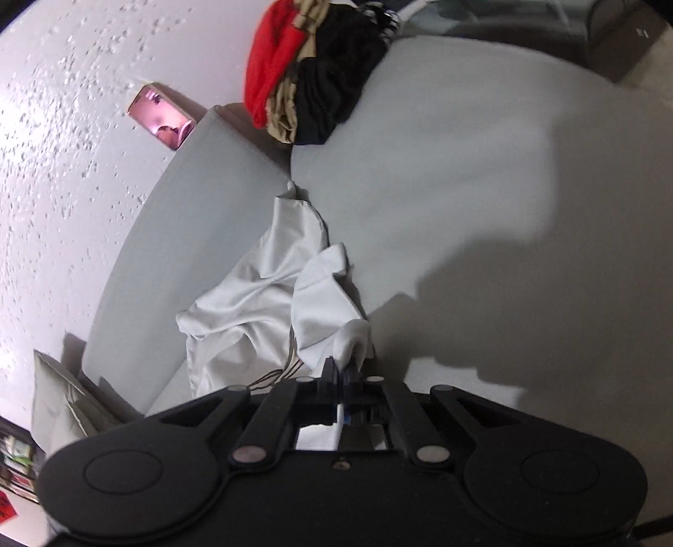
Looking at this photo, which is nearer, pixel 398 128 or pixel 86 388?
pixel 398 128

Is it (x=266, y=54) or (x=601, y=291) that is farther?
(x=266, y=54)

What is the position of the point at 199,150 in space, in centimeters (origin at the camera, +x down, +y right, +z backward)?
(-26.1, -26.5, -48.6)

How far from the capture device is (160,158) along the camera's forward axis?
553 millimetres

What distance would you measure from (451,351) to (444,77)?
0.225 meters

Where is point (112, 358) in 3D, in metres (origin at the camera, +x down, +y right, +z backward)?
(0.172, -0.639, -0.684)

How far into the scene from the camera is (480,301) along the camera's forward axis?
0.151m

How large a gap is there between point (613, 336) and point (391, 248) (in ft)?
0.526

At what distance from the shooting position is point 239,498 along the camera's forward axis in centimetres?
4.7

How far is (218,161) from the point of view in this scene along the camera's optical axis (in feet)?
1.627

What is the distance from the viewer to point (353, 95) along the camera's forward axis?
12.46 inches

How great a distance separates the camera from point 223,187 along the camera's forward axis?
1.689ft

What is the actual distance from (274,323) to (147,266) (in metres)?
0.394

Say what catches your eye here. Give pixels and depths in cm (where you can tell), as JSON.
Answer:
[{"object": "white garment", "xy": [269, 302], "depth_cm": 41.4}, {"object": "backrest", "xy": [168, 235], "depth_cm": 54.9}, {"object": "grey sofa seat", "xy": [462, 176], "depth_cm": 17.7}, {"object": "textured white wall", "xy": [50, 126]}]

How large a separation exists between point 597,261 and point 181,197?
0.614 metres

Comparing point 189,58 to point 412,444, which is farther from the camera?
point 189,58

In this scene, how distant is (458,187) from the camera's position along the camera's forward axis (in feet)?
0.586

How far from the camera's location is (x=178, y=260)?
571 millimetres
